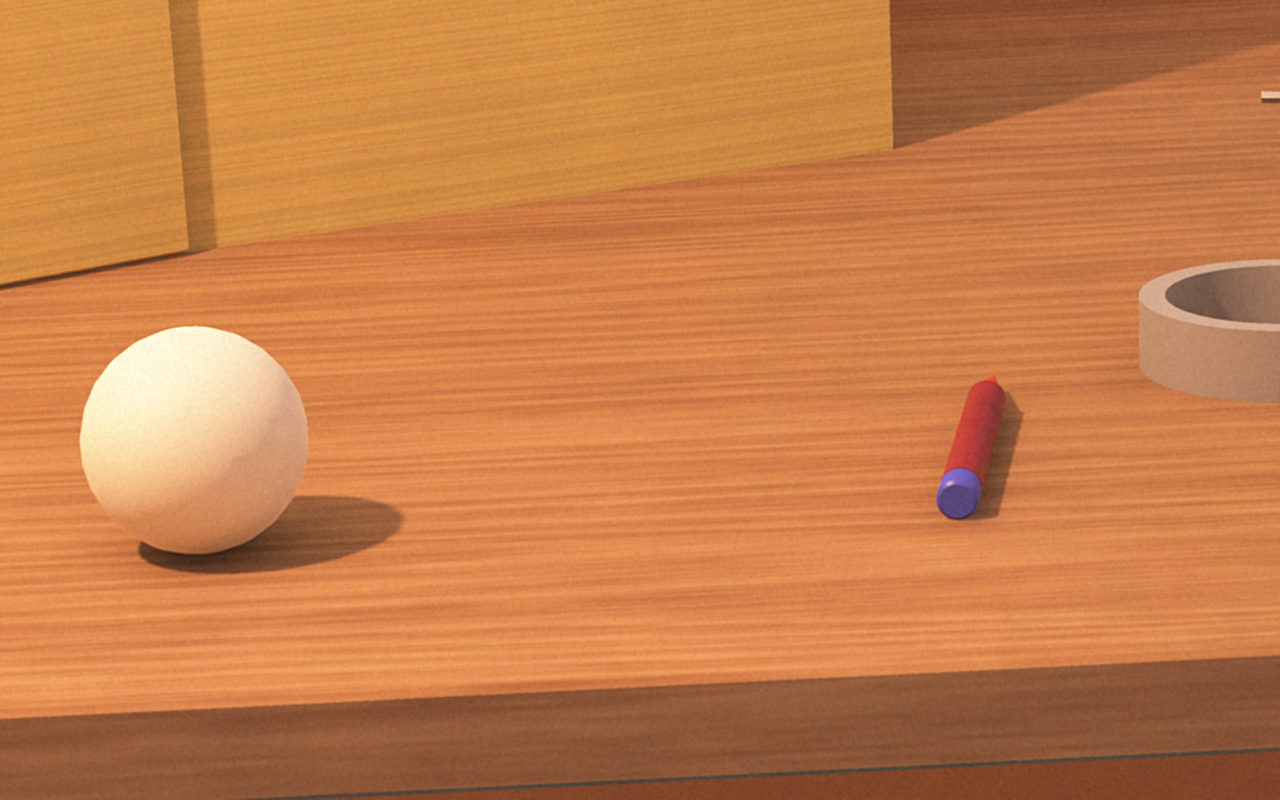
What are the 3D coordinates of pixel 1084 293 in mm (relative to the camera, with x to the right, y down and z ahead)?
(161, -39, 1303)

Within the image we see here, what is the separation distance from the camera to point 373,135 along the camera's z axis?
1448 mm

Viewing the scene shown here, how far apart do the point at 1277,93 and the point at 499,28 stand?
14.58 inches

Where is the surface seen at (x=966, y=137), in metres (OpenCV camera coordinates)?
(0.142, -0.114, 1.565)

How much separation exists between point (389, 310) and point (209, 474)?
0.305 meters

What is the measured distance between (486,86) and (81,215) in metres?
0.179

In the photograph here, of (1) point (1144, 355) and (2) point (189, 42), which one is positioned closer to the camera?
(1) point (1144, 355)

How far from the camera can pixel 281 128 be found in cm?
143.1

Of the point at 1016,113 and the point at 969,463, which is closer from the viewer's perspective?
the point at 969,463

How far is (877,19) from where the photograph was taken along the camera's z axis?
153.0 cm

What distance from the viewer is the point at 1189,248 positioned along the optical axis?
1359mm

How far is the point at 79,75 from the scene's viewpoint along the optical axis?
4.524 ft

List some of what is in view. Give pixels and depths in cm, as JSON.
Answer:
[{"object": "ball", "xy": [194, 440], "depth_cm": 102.5}]

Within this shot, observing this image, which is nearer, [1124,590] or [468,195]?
[1124,590]

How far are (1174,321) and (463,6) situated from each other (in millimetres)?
394

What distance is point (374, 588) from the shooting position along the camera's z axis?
1.025 m

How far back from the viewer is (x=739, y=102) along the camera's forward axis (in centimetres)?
151.2

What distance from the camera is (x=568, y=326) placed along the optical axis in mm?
1292
